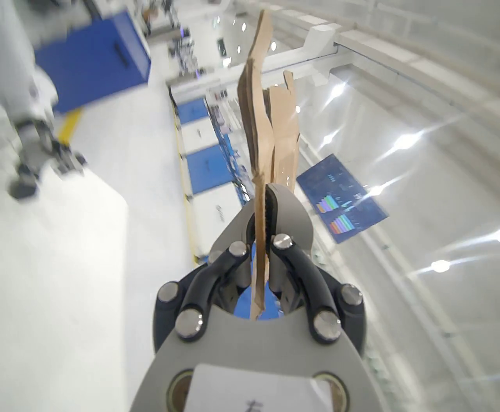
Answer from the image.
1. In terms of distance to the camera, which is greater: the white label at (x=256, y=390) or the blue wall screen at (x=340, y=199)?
Given the white label at (x=256, y=390) and the blue wall screen at (x=340, y=199), the farther one from the lens is the blue wall screen.
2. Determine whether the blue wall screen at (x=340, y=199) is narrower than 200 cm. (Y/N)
Y
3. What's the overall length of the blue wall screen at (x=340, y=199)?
Measured along its longest side, the blue wall screen at (x=340, y=199) is about 185 cm.
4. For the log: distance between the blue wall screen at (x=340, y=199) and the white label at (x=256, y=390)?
Going straight from the blue wall screen at (x=340, y=199) to the white label at (x=256, y=390) covers 465 cm.
